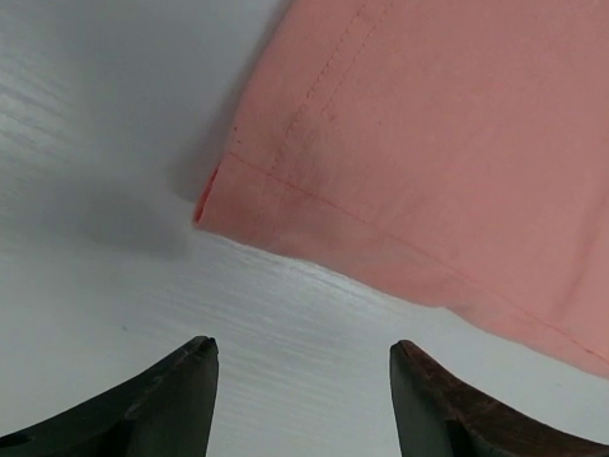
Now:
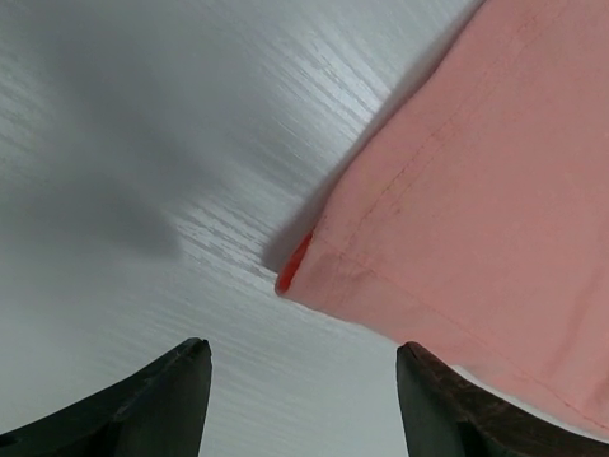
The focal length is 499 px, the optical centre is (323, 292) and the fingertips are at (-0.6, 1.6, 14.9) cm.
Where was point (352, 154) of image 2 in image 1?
[260, 48]
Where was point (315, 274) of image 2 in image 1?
[235, 200]
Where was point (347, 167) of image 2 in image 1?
[256, 64]
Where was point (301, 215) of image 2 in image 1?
[214, 130]
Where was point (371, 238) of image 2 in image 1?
[303, 153]
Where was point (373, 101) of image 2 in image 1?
out of view
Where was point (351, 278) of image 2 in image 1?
[284, 203]
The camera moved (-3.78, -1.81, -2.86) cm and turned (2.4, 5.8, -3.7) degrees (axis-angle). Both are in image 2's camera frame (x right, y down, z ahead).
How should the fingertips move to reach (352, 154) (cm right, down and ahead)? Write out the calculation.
Same point in image 1: (260, 48)
Lens distortion: small
With the camera's turn undone = (260, 48) rotated by (-2.4, -5.8, 3.7) degrees = (225, 65)
Disparity in x = 225 - 352 = -127 px
Pixels from centre = 225 - 323 = -98 px
Depth = (focal length · move right - pixels from centre · move ahead) / disparity = (499 · (-3.78) - (-98) · (-2.86)) / (-127) = (-1886.22 - 280.28) / (-127) = -2166.5 / (-127) = 17.1 cm
Right of the camera = (x - centre x) · depth / focal length = (352 - 323) · 17.1 / 499 = 1.0 cm
Down from the camera = (y - centre y) · depth / focal length = (154 - 292) · 17.1 / 499 = -4.7 cm
Offset = (right, down, depth) - fingertips = (1.0, -4.7, 17.1) - (-0.6, 1.6, 14.9) = (1.6, -6.3, 2.2) cm
Would the fingertips close on that exact spot? no
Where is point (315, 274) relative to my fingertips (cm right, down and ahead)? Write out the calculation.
Same point in image 1: (235, 200)
Lens distortion: small
With the camera's turn undone = (235, 200) rotated by (-2.4, -5.8, 3.7) degrees = (188, 212)
Disparity in x = 188 - 315 = -127 px
Pixels from centre = 188 - 323 = -135 px
Depth = (focal length · move right - pixels from centre · move ahead) / disparity = (499 · (-3.78) - (-135) · (-2.86)) / (-127) = (-1886.22 - 386.1) / (-127) = -2272.32 / (-127) = 17.9 cm
Right of the camera = (x - centre x) · depth / focal length = (315 - 323) · 17.9 / 499 = -0.3 cm
Down from the camera = (y - centre y) · depth / focal length = (274 - 292) · 17.9 / 499 = -0.6 cm
Offset = (right, down, depth) - fingertips = (-0.3, -0.6, 17.9) - (-0.6, 1.6, 14.9) = (0.3, -2.2, 3.0) cm
Would the fingertips close on that exact spot? no
